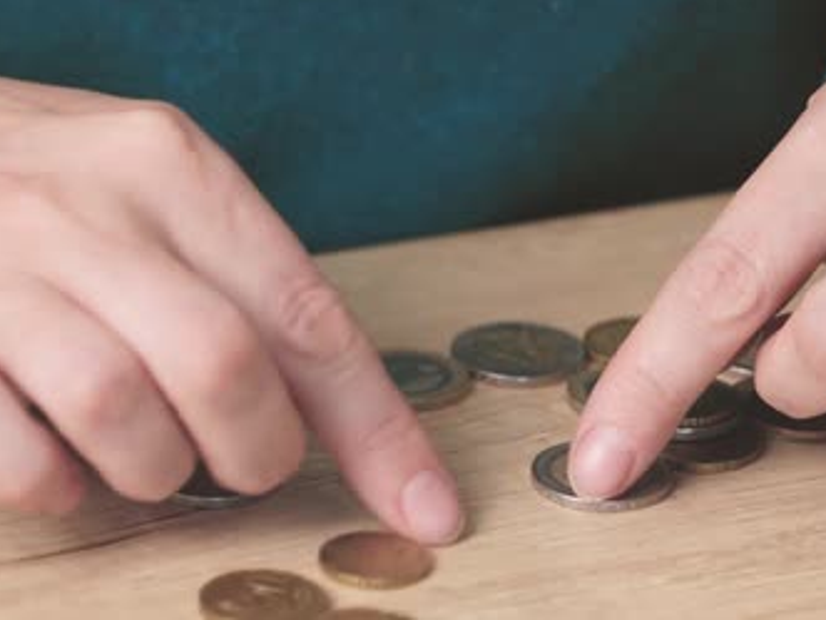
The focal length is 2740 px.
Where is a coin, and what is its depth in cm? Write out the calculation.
Position in the image: (570, 499)
Endpoints: (533, 476), (672, 489)
Size in pixels = sqrt((672 - 533)**2 + (489 - 476)**2) = 140 px
Physical size ~ 2.5 cm
Depth = focal length * physical size / size in pixels = 2740 * 2.5 / 140 = 48.9 cm
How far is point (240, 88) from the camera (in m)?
0.640
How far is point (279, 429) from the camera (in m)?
0.458
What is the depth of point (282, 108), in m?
0.647
